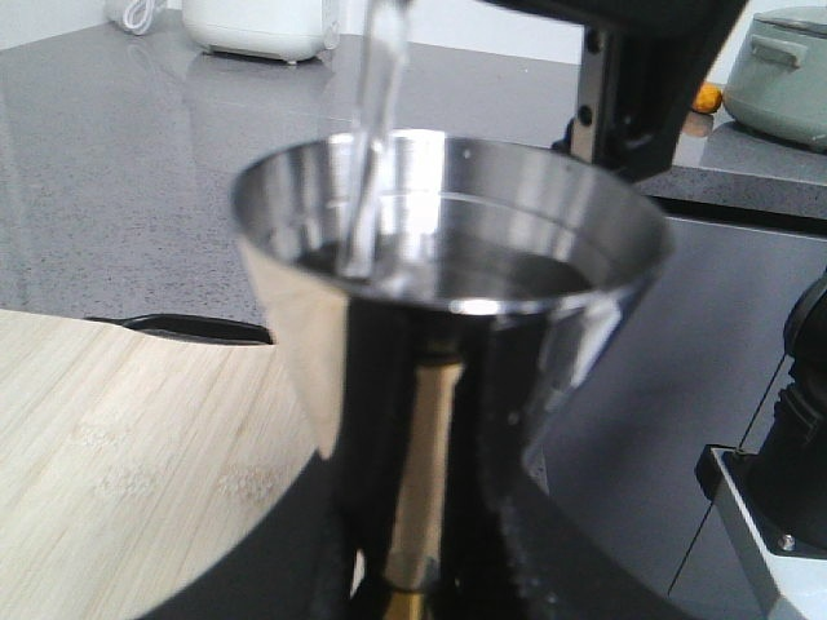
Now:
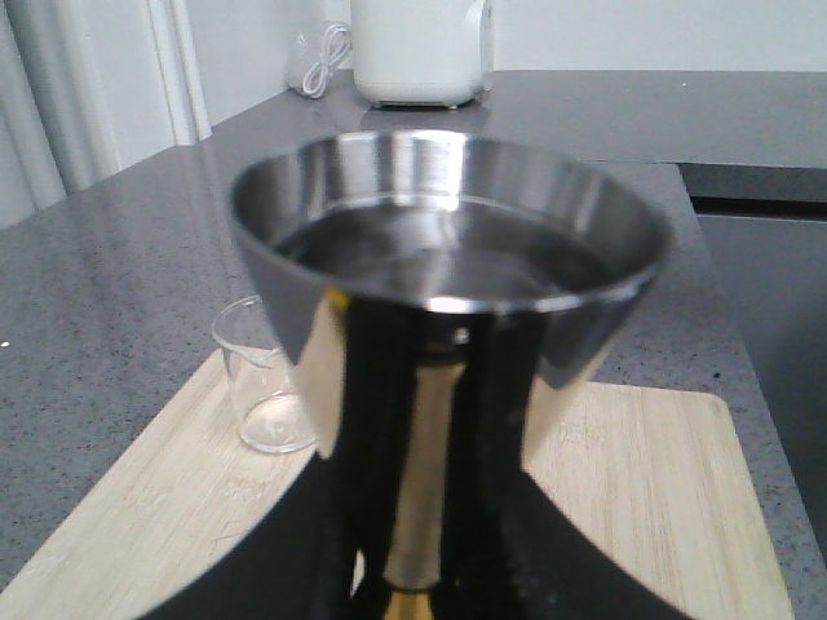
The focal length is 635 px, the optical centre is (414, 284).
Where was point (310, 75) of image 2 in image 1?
[132, 9]
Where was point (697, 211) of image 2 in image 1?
hidden
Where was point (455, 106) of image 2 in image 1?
[294, 61]
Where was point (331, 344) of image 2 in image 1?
moved
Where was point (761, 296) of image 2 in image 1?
hidden
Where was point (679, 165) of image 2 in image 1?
hidden
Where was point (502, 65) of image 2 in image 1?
[354, 29]
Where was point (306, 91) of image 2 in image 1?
[128, 25]
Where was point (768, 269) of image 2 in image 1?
hidden
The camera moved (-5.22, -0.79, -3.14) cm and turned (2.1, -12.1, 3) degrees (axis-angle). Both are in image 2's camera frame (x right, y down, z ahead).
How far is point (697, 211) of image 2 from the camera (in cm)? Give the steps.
Same point in image 1: hidden, so can't triangulate
Estimated depth ≈ 74.0 cm
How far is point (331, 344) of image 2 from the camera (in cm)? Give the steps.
Same point in image 1: it moved, so can't triangulate
Estimated depth ≈ 6.5 cm
